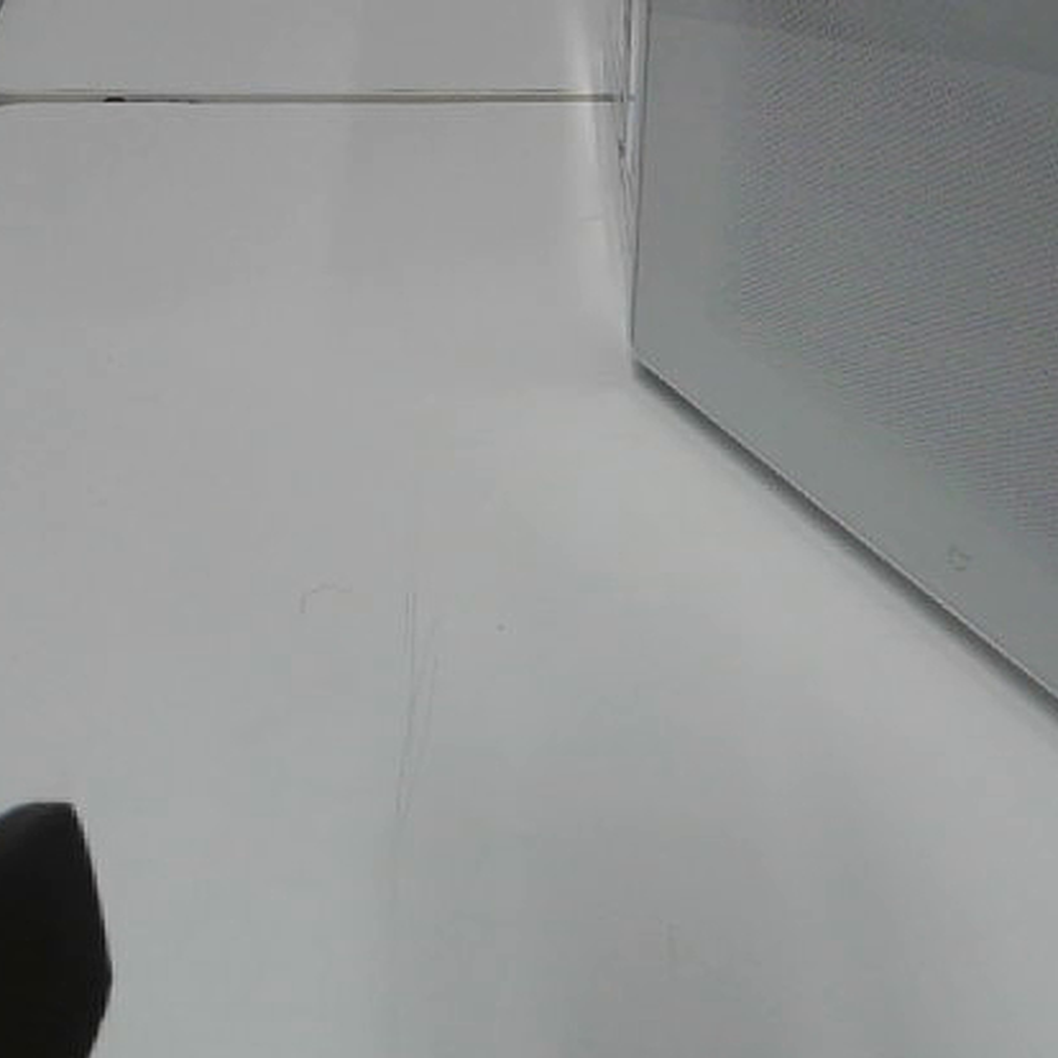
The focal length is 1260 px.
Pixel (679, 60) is 146 mm above the work surface.
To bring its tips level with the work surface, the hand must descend 248 mm.
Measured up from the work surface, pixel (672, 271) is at 61 mm.
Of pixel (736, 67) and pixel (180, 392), pixel (180, 392) is lower.
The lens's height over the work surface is 359 mm.
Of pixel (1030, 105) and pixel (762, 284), pixel (762, 284) is lower.
